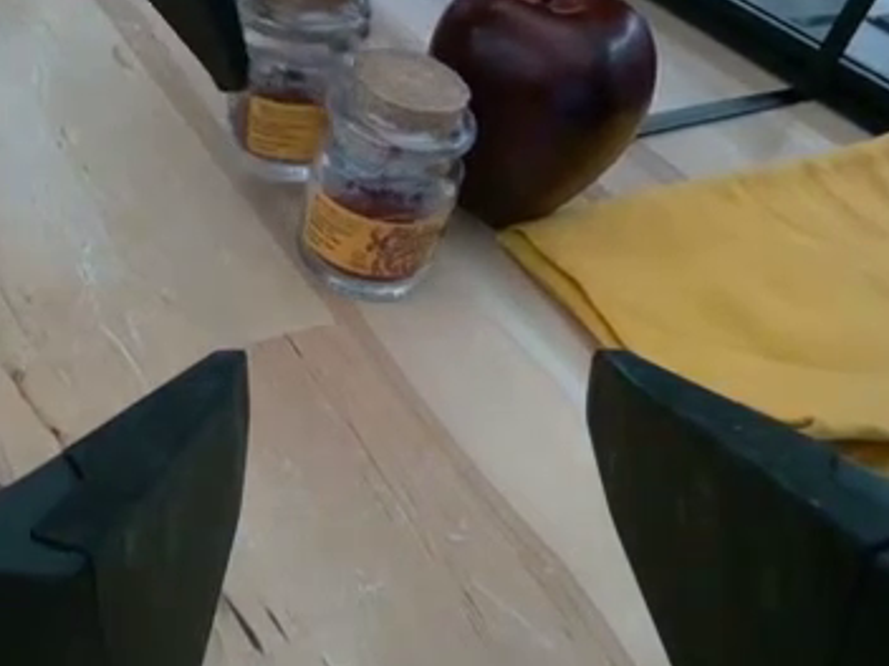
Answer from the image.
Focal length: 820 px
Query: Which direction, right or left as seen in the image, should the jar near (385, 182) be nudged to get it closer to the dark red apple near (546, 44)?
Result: right
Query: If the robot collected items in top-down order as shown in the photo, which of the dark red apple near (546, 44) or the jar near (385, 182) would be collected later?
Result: the jar
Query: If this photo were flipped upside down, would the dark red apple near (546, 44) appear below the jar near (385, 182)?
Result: yes
